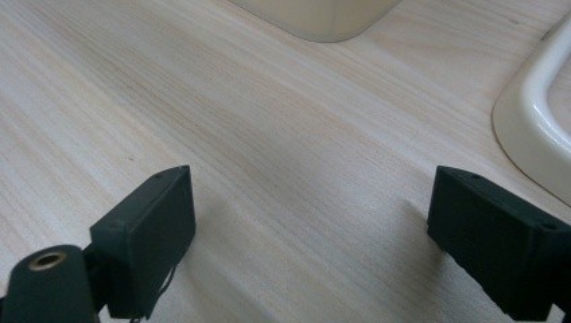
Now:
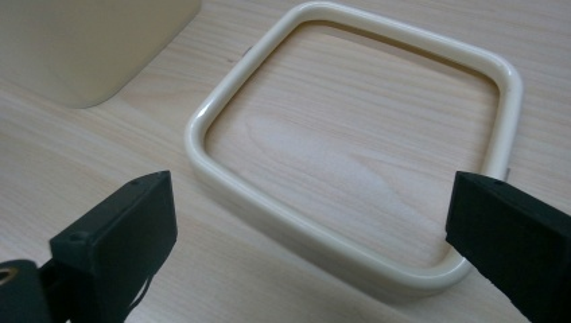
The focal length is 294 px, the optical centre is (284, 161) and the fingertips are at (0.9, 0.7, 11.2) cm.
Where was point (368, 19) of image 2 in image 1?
out of view
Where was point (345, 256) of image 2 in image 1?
out of view
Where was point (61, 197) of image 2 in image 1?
[312, 152]
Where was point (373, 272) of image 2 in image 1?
out of view
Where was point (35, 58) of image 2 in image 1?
out of view
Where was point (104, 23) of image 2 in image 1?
out of view
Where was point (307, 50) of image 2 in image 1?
out of view
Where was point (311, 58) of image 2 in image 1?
out of view
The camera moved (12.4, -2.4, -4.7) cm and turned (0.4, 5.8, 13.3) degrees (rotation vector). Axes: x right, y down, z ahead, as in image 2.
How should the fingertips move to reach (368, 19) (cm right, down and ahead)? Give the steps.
Match in image 1: out of view, so can't triangulate
Depth ≈ 20.6 cm
Right of the camera = (x − centre x) × depth ÷ focal length = (368 − 284) × 20.6 ÷ 294 = 5.9 cm
Down from the camera = (y − centre y) × depth ÷ focal length = (19 − 161) × 20.6 ÷ 294 = -9.9 cm
Offset = (right, down, depth) − fingertips = (5.9, -9.9, 20.6) − (0.9, 0.7, 11.2) = (5.0, -10.6, 9.4) cm
Between the fingers? no
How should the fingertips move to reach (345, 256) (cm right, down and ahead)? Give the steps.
Match in image 1: out of view, so can't triangulate
Depth ≈ 13.5 cm
Right of the camera = (x − centre x) × depth ÷ focal length = (345 − 284) × 13.5 ÷ 294 = 2.8 cm
Down from the camera = (y − centre y) × depth ÷ focal length = (256 − 161) × 13.5 ÷ 294 = 4.4 cm
Offset = (right, down, depth) − fingertips = (2.8, 4.4, 13.5) − (0.9, 0.7, 11.2) = (1.9, 3.7, 2.3) cm
Between the fingers? no
